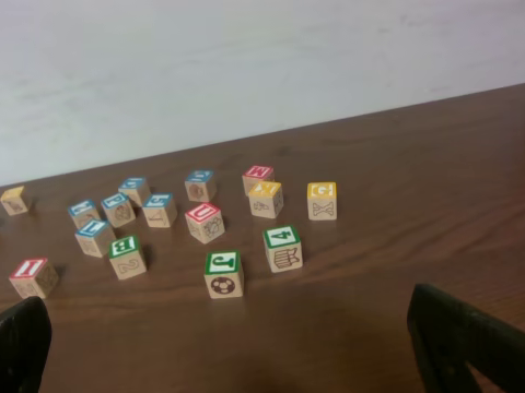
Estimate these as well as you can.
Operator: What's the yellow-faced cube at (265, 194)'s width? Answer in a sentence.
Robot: The width across the yellow-faced cube at (265, 194) works out to 3.8 cm.
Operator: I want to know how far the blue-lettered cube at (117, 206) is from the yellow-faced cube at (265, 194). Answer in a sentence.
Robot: The blue-lettered cube at (117, 206) and the yellow-faced cube at (265, 194) sit about 18.4 cm from each other.
